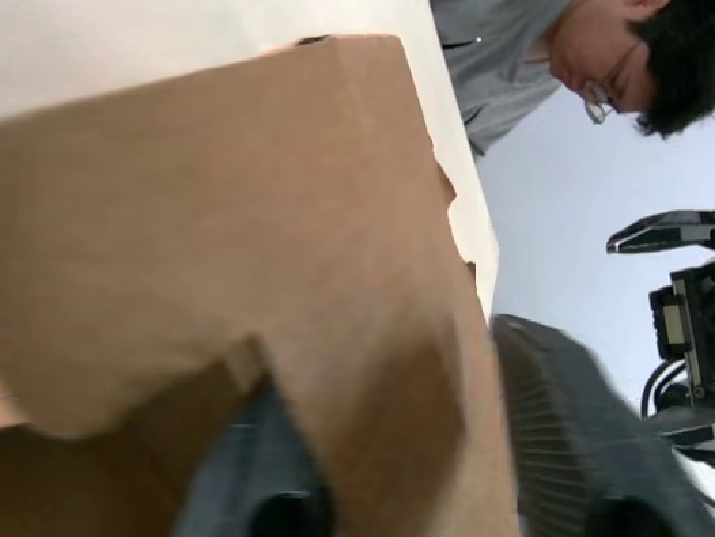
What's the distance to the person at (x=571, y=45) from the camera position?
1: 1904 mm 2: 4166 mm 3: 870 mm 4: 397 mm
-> 3
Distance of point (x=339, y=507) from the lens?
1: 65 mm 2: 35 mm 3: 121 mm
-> 1
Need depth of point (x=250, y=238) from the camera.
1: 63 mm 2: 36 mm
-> 1
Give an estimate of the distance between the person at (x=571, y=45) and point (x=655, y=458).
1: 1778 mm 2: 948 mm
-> 2
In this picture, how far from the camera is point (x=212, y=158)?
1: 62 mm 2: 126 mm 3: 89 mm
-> 1
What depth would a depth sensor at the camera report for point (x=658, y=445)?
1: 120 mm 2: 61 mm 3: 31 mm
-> 2
